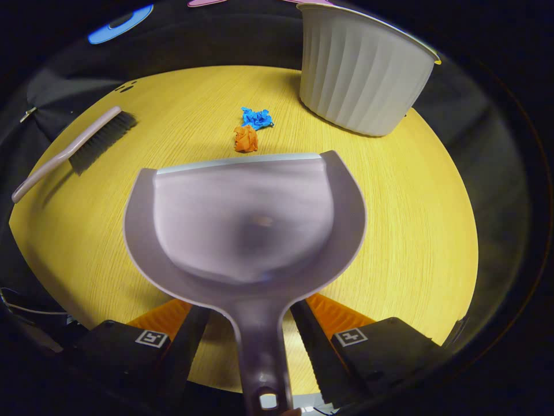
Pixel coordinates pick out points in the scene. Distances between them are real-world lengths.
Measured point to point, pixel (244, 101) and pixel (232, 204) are 8.7 in apart.
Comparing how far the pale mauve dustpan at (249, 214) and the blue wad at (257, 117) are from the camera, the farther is the blue wad.
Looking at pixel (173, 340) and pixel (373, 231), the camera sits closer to pixel (173, 340).
